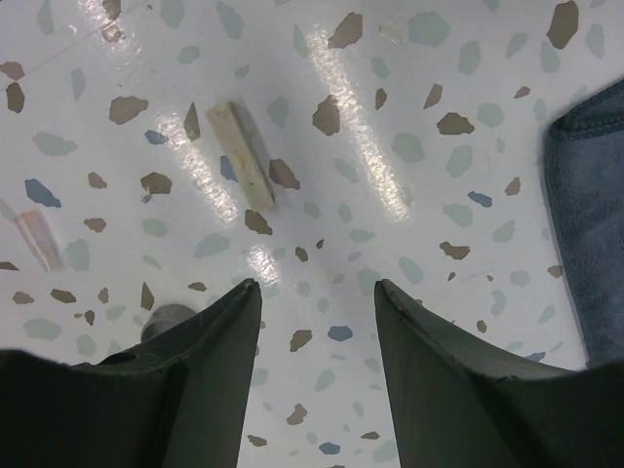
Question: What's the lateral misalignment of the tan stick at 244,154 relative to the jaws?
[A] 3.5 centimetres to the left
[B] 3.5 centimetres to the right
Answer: [A]

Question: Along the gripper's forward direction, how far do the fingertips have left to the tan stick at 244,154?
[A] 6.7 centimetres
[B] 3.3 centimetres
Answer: [A]

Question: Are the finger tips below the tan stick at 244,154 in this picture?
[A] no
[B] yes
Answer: [B]

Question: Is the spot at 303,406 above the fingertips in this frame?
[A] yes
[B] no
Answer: [B]

